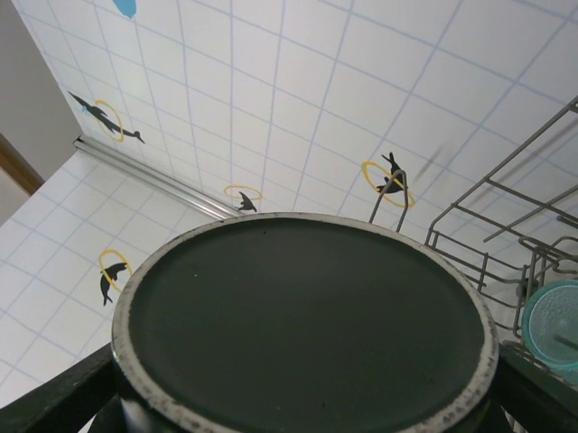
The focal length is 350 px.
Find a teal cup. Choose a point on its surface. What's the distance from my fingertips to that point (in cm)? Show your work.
Where the fingertips would meet: pixel (300, 345), depth ≈ 9.5 cm
Teal cup: pixel (554, 325), depth ≈ 21.2 cm
Forward = object depth − fingertip depth = 21.2 − 9.5 = 11.7 cm
Right of the fingertips ≈ 15.6 cm
Down from the fingertips ≈ 3.1 cm
Total distance = √(forward² + right² + down²) = √(11.7² + 15.6² + 3.1²) = 19.7 cm
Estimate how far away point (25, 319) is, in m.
0.705
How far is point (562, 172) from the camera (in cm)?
39.6
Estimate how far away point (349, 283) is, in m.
0.086
